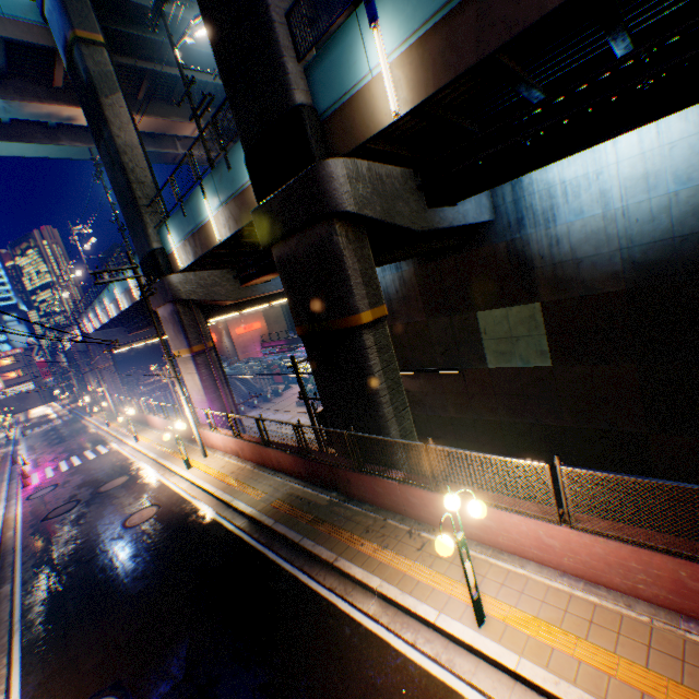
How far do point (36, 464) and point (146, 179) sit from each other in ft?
73.6

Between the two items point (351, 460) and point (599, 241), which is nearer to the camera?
point (351, 460)

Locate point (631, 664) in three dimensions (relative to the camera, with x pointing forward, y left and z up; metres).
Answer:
(4.75, -3.84, -4.29)

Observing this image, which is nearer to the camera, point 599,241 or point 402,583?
point 402,583

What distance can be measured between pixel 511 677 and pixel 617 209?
14516 millimetres

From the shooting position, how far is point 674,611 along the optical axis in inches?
204

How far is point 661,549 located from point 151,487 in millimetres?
17508

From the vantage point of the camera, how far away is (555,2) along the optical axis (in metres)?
5.71

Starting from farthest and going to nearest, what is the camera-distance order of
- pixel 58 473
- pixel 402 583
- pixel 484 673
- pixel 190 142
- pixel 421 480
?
1. pixel 190 142
2. pixel 58 473
3. pixel 421 480
4. pixel 402 583
5. pixel 484 673

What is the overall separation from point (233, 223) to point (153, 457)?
1354 centimetres

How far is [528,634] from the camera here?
5480mm

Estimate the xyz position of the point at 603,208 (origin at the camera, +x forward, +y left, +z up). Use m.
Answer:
(12.99, -9.44, 5.26)

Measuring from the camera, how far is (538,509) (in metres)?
6.16

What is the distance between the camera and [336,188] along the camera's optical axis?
9.30m

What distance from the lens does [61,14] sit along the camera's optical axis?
17.6 m

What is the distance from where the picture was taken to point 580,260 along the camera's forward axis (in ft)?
45.9

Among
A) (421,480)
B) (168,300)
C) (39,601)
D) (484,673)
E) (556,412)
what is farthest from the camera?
(168,300)

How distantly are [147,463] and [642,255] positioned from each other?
965 inches

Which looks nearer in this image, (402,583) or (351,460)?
(402,583)

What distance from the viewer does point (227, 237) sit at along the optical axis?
587 inches

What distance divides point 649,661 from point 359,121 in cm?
1146

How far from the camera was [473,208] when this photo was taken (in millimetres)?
14352

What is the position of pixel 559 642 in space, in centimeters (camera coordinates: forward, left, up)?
(524, -315, -440)
